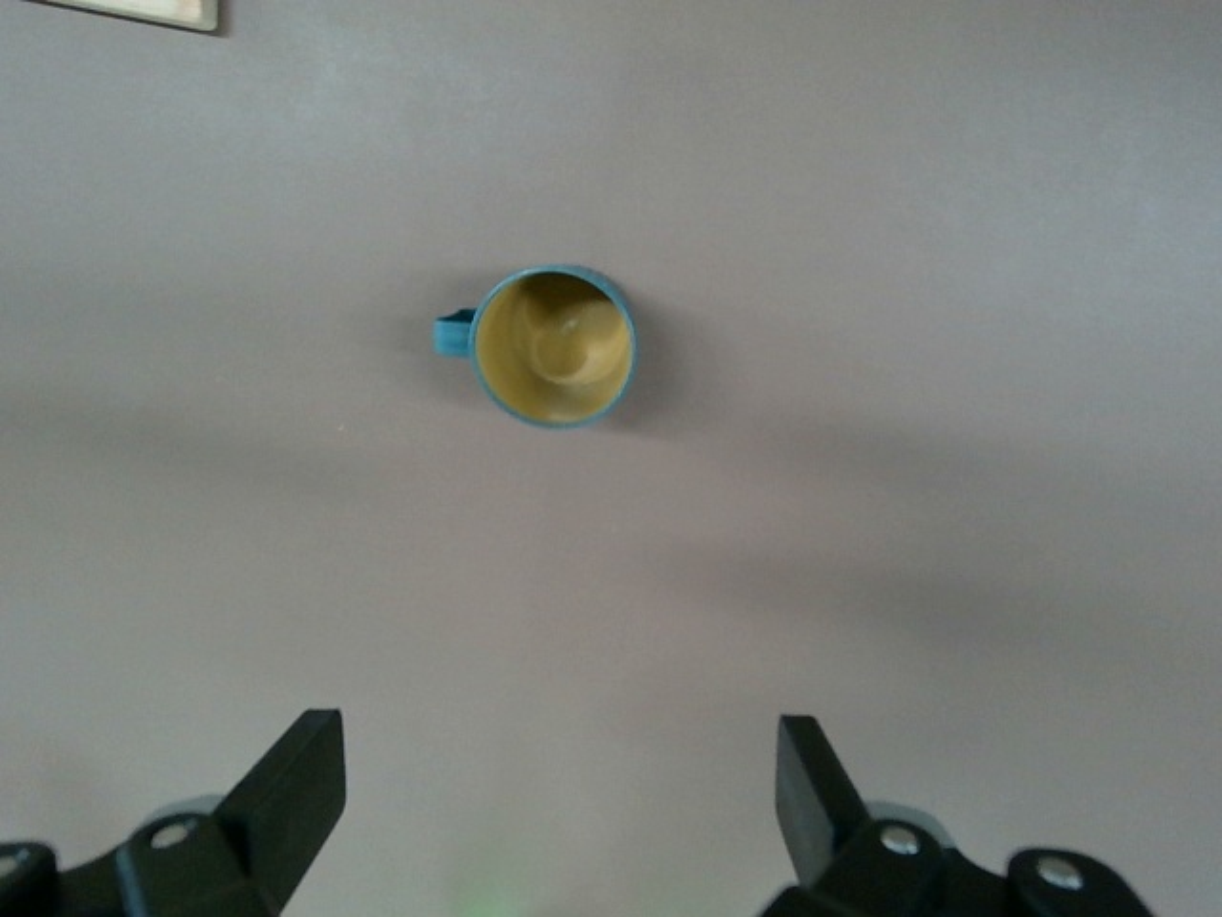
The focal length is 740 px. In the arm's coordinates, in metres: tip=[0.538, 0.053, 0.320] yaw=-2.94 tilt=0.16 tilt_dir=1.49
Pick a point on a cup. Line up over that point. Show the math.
Cup: pixel (548, 339)
Going straight down, the gripper lands at: (616, 419)
Gap right in the image ≈ -0.042 m
Gap up in the image ≈ 0.051 m
Image right, in the arm's axes = (cos(yaw), sin(yaw)) = (cos(-2.94), sin(-2.94)) = (-0.980, -0.200)
Image up, in the arm's axes = (-sin(yaw), cos(yaw)) = (0.200, -0.980)
Move = gap right × image right + gap up × image up = -0.042 × (-0.980, -0.200) + 0.051 × (0.200, -0.980) = (0.051, -0.042) m
Target = tip + move = (0.538, 0.053) + (0.051, -0.042) = (0.589, 0.011) m
Length of the move = √(0.051² + (-0.042)²) = 0.066 m
Already lined up (within 0.02 m)? 0.066 ≥ 0.02, so no
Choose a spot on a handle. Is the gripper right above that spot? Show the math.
Handle: pixel (451, 329)
Going straight down, the gripper lands at: (616, 419)
Gap right in the image ≈ -0.082 m
Gap up in the image ≈ 0.066 m
Image right, in the arm's axes = (cos(yaw), sin(yaw)) = (cos(-2.94), sin(-2.94)) = (-0.980, -0.200)
Image up, in the arm's axes = (-sin(yaw), cos(yaw)) = (0.200, -0.980)
Move = gap right × image right + gap up × image up = -0.082 × (-0.980, -0.200) + 0.066 × (0.200, -0.980) = (0.094, -0.048) m
Target = tip + move = (0.538, 0.053) + (0.094, -0.048) = (0.632, 0.005) m
Length of the move = √(0.094² + (-0.048)²) = 0.106 m
Lined up (within 0.02 m)? 0.106 ≥ 0.02, so no
